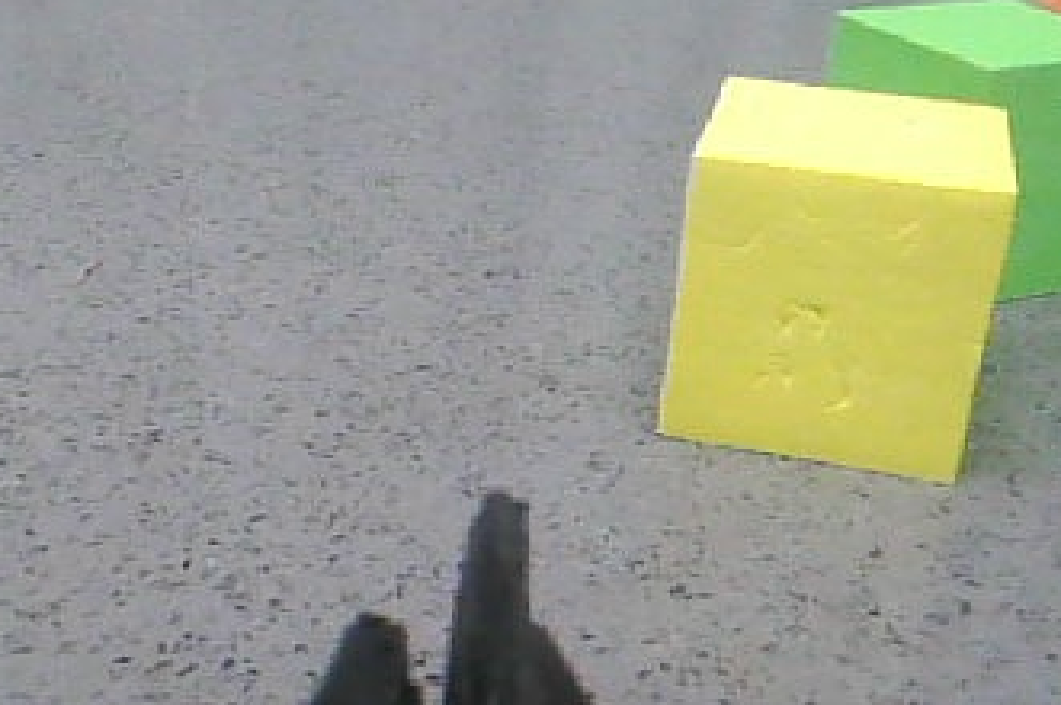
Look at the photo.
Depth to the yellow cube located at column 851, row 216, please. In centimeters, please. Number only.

30

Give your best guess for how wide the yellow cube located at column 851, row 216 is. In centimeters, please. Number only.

6

